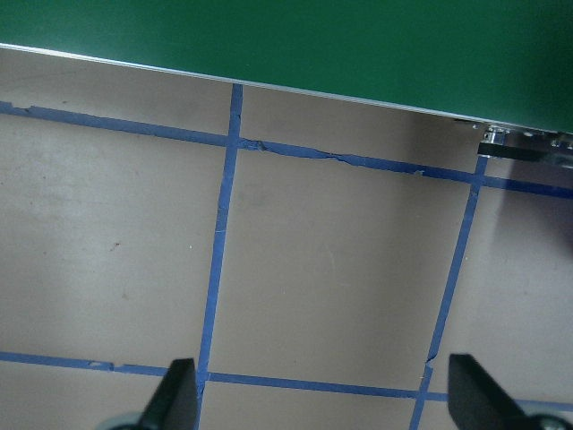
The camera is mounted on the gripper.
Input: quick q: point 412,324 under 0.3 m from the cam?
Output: no
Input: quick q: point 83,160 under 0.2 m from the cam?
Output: no
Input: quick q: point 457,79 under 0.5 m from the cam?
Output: yes
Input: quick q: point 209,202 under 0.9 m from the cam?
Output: yes
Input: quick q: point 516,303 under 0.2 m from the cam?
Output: no
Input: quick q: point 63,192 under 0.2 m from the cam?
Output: no
